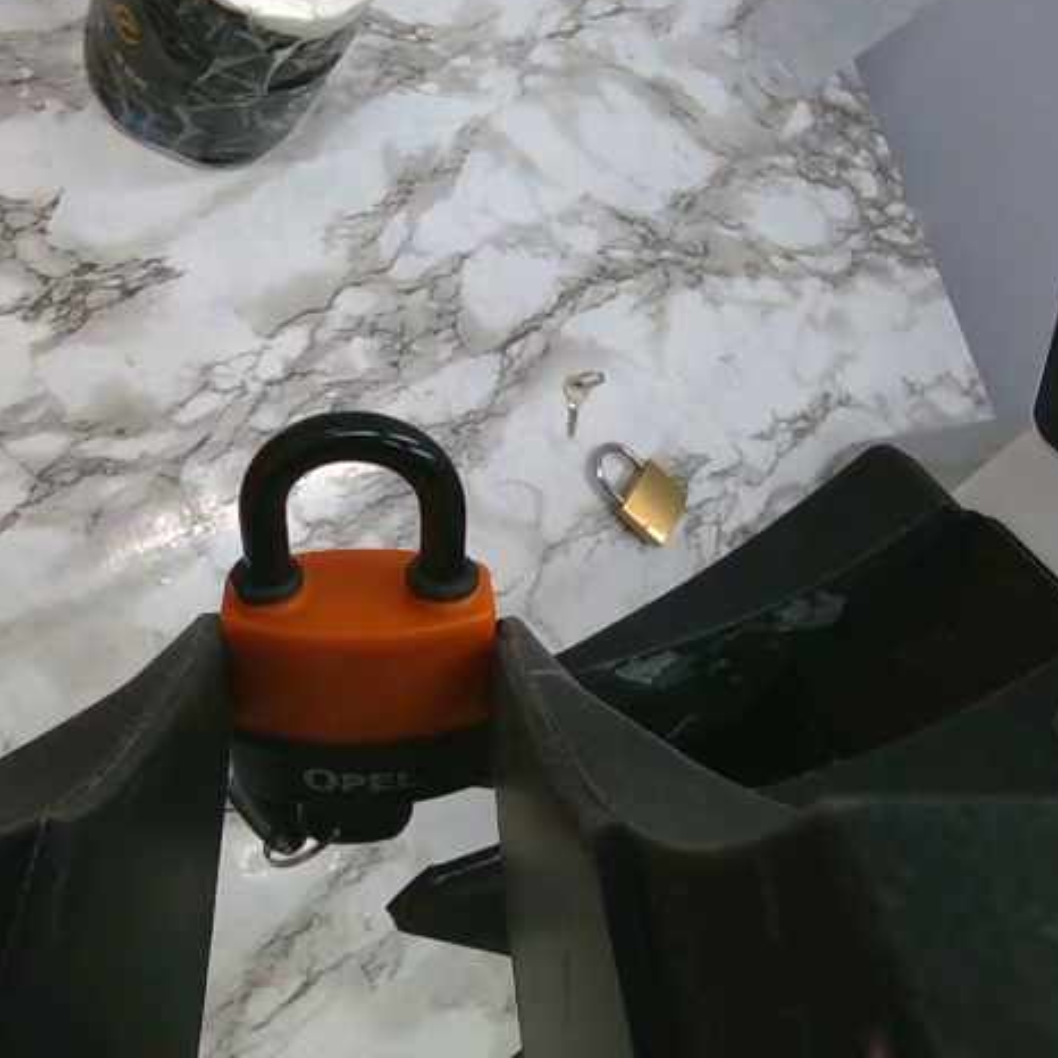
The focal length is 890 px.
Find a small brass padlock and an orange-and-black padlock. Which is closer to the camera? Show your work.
Small brass padlock: at (648, 500), depth ≈ 47.0 cm
Orange-and-black padlock: at (359, 650), depth ≈ 13.0 cm
Compare the depths: 13.0 < 47.0
Closer to the camera: orange-and-black padlock
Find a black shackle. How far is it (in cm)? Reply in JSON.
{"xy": [314, 443], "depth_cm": 11.7}
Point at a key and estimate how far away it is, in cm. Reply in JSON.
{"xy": [582, 382], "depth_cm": 47.6}
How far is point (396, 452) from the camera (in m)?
0.117
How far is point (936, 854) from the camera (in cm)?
3.3
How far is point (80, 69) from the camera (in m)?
0.383
